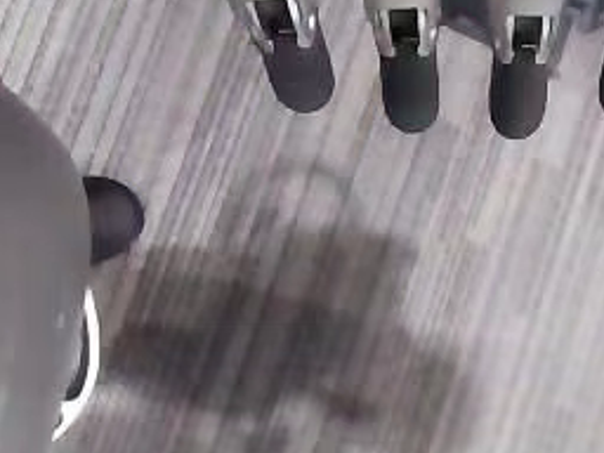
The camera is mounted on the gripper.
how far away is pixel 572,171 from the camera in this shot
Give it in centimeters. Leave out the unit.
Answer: 65.9
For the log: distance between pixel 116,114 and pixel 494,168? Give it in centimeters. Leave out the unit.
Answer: 31.2
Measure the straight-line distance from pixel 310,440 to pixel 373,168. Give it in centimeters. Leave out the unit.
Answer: 24.0
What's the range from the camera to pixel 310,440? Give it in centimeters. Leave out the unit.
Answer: 61.8
